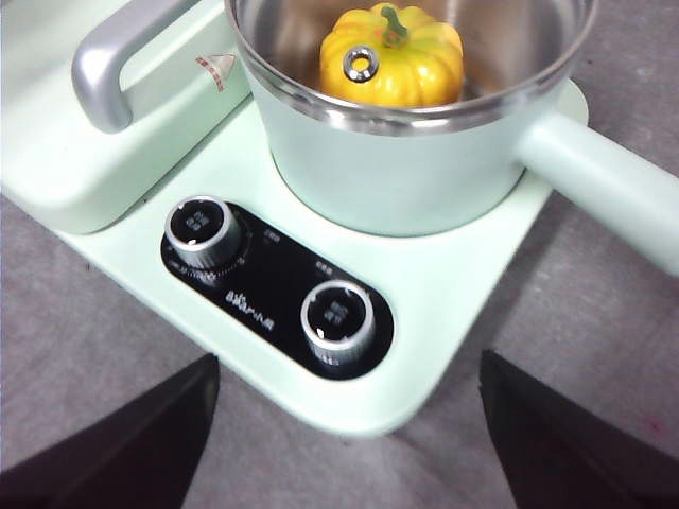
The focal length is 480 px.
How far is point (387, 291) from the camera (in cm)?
24.0
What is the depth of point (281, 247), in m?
0.25
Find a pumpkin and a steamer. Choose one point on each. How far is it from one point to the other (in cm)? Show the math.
Pumpkin: at (408, 64), depth ≈ 24.3 cm
Steamer: at (393, 175), depth ≈ 20.6 cm
Difference in the image plane ≈ 6.3 cm
Depth difference = 24.3 - 20.6 = 3.7 cm
Straight-line distance = sqrt(difference in the image plane^2 + depth difference^2) = sqrt(6.3^2 + 3.7^2) = 7.3 cm
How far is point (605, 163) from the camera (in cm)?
19.1
